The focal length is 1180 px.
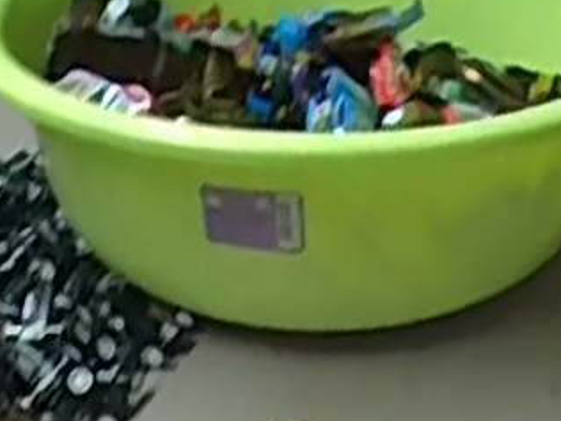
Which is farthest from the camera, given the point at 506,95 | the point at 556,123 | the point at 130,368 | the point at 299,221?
the point at 506,95

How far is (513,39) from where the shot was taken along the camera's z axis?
0.643m

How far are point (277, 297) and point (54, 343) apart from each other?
0.096m

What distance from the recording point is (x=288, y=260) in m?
0.466

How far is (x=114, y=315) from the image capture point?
54.1 centimetres

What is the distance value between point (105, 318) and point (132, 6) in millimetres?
143

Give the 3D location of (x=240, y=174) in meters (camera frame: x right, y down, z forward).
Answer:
(-0.015, -0.013, 0.442)

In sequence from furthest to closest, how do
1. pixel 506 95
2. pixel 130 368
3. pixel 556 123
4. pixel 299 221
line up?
pixel 506 95
pixel 130 368
pixel 299 221
pixel 556 123

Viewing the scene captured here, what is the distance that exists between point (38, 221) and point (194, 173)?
183mm

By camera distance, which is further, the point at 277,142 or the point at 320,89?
the point at 320,89

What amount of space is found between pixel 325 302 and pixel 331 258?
28 mm

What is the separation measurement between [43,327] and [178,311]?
2.69 inches

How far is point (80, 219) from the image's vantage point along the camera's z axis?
51.4cm

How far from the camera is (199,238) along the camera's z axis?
47.3 cm

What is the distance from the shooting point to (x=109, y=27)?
53.9 cm

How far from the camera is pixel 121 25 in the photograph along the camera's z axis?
54.2 centimetres

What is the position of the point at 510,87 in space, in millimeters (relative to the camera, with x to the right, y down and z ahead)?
(116, -62, 600)

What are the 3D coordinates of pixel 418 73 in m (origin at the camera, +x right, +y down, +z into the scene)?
(0.069, -0.068, 0.594)

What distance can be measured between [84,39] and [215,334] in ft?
0.475

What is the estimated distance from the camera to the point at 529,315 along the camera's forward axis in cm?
53.2

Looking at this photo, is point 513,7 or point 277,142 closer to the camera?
point 277,142

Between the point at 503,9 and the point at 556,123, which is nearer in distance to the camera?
the point at 556,123

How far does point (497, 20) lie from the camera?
2.130 ft
